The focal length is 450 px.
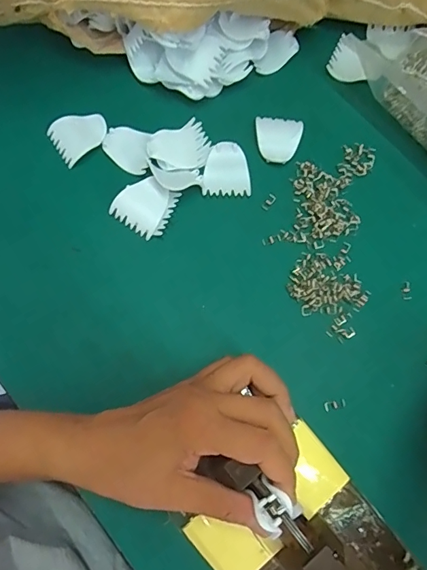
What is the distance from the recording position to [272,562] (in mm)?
296

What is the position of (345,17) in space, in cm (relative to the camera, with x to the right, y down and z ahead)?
(11.4, -23.2, 38.9)

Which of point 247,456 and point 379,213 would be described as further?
point 379,213

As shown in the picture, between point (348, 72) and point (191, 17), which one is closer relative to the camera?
point (191, 17)

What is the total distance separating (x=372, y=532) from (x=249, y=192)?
0.264 meters

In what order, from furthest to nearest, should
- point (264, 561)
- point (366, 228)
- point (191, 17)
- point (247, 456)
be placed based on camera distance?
point (366, 228) > point (191, 17) > point (264, 561) > point (247, 456)

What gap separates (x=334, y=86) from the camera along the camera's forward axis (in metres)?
0.396

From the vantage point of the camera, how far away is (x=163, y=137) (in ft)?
1.210

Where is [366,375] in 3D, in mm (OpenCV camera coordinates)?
(114, 67, 334)

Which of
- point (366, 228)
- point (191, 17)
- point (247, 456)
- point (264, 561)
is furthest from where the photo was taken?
point (366, 228)

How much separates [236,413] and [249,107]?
0.256 m

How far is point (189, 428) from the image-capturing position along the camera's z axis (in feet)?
0.835

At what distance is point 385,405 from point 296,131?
23.0cm

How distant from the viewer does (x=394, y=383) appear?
33.3 cm

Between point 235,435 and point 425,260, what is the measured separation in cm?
21.5

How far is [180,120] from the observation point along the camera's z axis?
1.237 feet

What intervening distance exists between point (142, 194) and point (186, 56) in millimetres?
119

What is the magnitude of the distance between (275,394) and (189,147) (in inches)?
8.15

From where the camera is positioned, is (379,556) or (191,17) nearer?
(379,556)

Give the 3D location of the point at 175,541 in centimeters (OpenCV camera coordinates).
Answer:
(-2.6, 17.3, 30.2)

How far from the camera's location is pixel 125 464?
10.26 inches

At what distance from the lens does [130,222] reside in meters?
0.355

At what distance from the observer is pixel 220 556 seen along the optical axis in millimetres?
296
